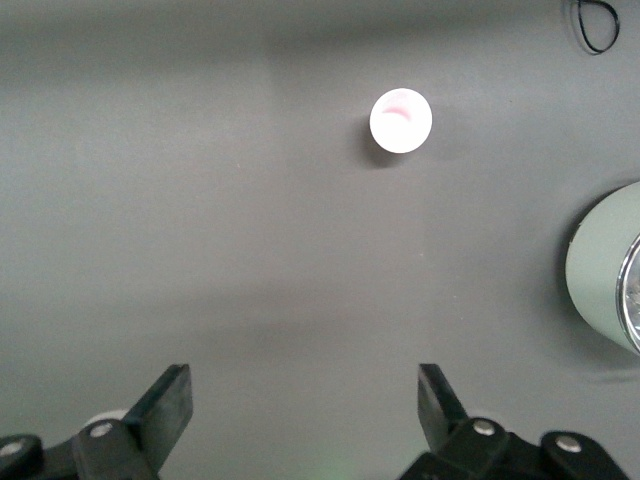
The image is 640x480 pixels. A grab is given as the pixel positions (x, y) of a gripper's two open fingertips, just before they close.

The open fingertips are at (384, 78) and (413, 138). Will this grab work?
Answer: No

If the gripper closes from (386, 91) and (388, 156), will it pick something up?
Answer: Yes

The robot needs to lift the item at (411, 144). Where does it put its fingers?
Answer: [[401, 85], [420, 149]]

